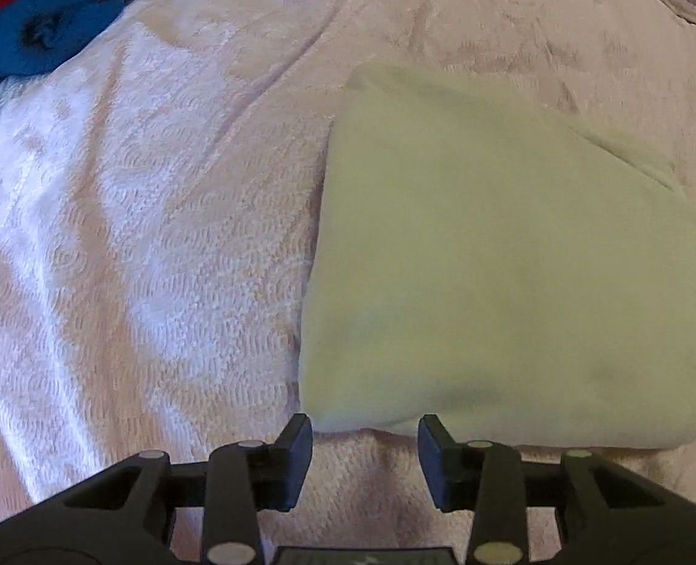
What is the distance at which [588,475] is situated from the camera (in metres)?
0.078

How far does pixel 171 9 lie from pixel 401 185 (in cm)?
24.9

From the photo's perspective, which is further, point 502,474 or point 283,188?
point 283,188

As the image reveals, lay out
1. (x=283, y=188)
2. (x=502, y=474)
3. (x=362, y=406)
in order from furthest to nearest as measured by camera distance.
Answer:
(x=283, y=188)
(x=362, y=406)
(x=502, y=474)

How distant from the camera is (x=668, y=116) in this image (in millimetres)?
276

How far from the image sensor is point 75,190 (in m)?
0.232

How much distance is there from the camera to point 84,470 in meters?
0.178

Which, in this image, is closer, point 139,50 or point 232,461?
point 232,461

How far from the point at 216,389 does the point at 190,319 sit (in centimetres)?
3.6

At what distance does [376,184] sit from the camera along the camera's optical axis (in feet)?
0.662

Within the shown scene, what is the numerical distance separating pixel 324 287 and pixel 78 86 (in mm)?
239

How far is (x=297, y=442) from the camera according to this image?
4.39 inches

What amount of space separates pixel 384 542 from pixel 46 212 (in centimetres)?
25.2

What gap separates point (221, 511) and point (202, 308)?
148 millimetres

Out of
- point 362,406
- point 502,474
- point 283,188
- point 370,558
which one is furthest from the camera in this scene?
point 283,188

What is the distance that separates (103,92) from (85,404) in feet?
0.665

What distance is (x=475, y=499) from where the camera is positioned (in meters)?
0.097

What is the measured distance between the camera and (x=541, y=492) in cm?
8.6

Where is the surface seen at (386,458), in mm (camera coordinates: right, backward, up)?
(16, -187, -76)

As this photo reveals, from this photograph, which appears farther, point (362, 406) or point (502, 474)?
point (362, 406)

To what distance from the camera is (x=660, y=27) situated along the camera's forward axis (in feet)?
1.028

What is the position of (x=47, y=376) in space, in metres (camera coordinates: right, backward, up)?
(-0.152, -0.191, -0.043)

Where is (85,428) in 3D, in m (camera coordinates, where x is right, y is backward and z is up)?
(-0.126, -0.184, -0.066)
